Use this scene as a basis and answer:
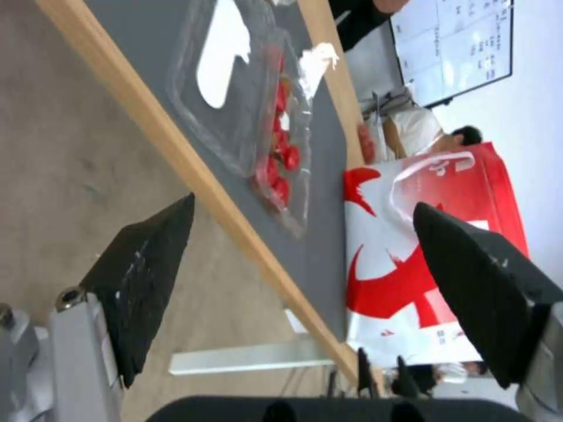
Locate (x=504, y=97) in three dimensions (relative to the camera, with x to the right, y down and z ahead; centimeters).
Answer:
(219.3, -85.9, 277.1)

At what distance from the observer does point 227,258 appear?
148.2 centimetres

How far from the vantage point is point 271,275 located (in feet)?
1.131

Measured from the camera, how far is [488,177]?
1.417 feet

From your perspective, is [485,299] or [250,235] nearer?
[485,299]

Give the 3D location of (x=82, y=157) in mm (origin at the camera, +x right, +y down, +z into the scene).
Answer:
(-637, -135, 907)

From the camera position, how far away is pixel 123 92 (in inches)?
8.13

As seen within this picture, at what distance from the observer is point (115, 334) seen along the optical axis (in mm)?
74

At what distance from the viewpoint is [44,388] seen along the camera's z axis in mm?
66

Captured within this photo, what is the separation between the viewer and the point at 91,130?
0.948 metres

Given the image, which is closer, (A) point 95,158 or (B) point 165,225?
(B) point 165,225

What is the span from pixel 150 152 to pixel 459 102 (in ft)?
10.113

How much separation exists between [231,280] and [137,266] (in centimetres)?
144.4

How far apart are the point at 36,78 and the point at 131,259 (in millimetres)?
1054

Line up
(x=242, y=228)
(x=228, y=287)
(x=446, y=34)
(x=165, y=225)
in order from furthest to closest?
(x=446, y=34)
(x=228, y=287)
(x=242, y=228)
(x=165, y=225)

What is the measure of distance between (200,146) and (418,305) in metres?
0.392

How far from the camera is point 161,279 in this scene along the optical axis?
0.320 feet

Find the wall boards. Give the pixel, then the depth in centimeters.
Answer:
(455, 43), 282.0 centimeters
